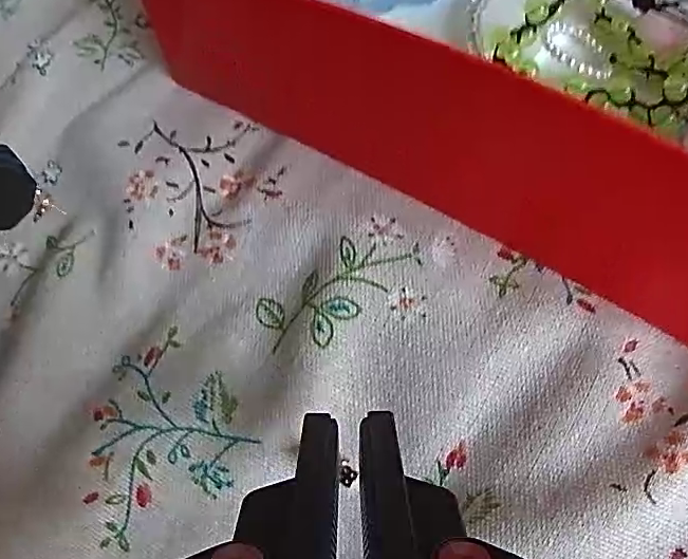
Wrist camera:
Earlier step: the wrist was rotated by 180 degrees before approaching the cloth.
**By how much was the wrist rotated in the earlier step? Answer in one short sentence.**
The wrist was rotated by 180 degrees.

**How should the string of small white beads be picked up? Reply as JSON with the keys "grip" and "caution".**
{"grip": "pinch gently and lift slowly", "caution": "avoid snagging or pulling hard, as the string could break"}

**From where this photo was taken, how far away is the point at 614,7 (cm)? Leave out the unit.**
14.1

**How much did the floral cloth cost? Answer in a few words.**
Can't tell from the photo.

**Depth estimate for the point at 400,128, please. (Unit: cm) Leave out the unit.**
14.7

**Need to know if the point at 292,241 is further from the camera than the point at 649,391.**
Yes

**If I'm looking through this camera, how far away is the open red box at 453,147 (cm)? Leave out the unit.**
14.0

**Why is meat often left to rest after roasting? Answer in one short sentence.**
Resting helps the meat keep more of its juices when it is cut.

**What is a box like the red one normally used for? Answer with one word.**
Storage

